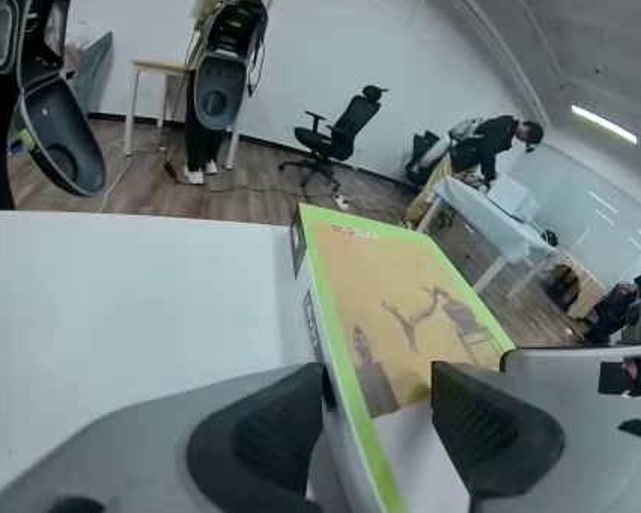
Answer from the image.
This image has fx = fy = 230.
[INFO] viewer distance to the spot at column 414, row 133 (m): 2.978
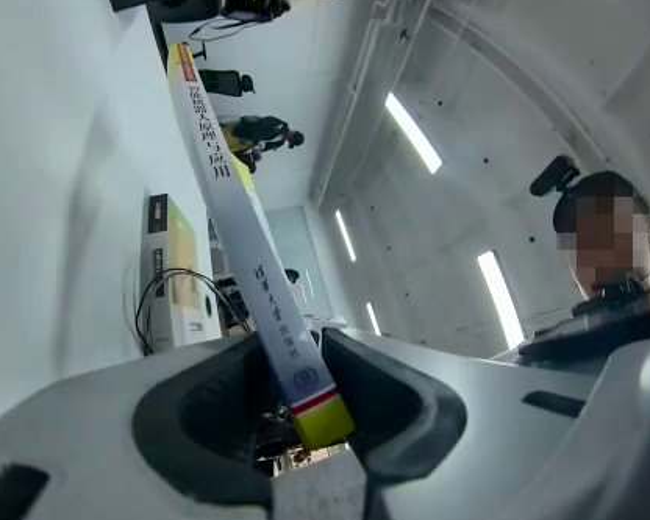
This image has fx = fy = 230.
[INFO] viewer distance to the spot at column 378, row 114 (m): 3.204
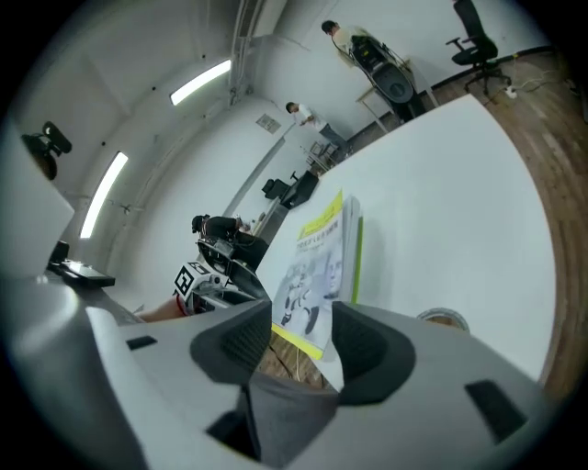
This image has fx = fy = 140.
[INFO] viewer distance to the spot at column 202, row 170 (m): 2.416
